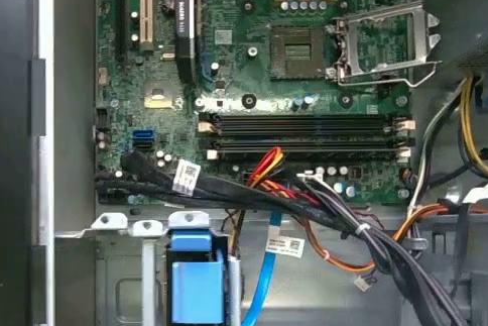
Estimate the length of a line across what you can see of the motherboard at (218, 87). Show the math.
True span ≈ 24.2 cm
Edge pixels: (97, 87), (408, 87)
Apparent span = 408 - 97 = 311 px
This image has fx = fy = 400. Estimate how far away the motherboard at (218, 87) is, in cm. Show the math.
Depth = focal length · true span / apparent span = 400 · 24.2 / 311 = 31.1 cm
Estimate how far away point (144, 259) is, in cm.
17.4
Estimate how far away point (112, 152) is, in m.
0.312
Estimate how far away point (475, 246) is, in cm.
23.5
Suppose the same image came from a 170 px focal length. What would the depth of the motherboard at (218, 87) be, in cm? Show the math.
Depth = focal length · true span / apparent span = 170 · 24.2 / 311 = 13.2 cm
